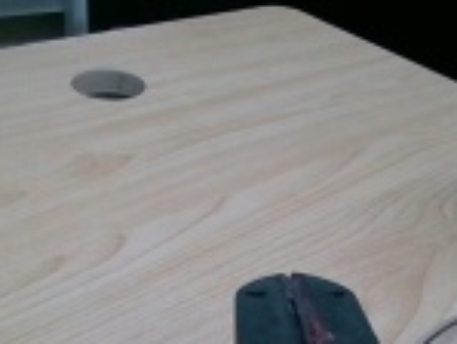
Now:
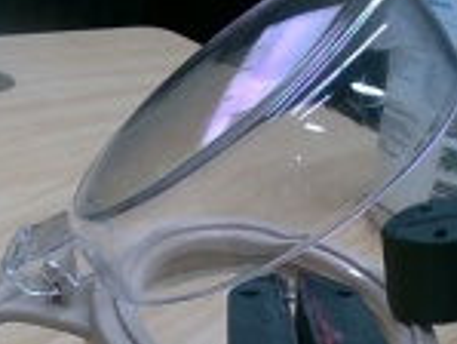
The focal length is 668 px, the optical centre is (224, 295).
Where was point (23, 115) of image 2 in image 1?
[158, 125]
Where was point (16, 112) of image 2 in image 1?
[152, 122]
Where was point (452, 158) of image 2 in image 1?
out of view
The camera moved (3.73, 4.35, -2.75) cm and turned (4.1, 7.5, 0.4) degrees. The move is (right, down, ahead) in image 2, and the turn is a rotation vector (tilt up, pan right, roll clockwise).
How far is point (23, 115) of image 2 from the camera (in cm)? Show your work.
Same point in image 1: (158, 125)
Lens distortion: small
With the camera's turn undone = (158, 125) rotated by (-4.1, -7.5, -0.4) degrees = (69, 173)
Disparity in y = 173 - 115 = 58 px
Pixels from centre = 173 - 295 = -122 px
Depth = (focal length * move down - pixels from centre * move ahead) / disparity = (668 * 4.35 - (-122) * (-2.75)) / 58 = (2905.8 - 335.5) / 58 = 2570.3 / 58 = 44.3 cm
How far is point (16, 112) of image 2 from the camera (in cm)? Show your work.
Same point in image 1: (152, 122)
Lens distortion: small
With the camera's turn undone = (152, 122) rotated by (-4.1, -7.5, -0.4) degrees = (63, 170)
Disparity in y = 170 - 112 = 58 px
Pixels from centre = 170 - 295 = -125 px
Depth = (focal length * move down - pixels from centre * move ahead) / disparity = (668 * 4.35 - (-125) * (-2.75)) / 58 = (2905.8 - 343.75) / 58 = 2562.05 / 58 = 44.2 cm
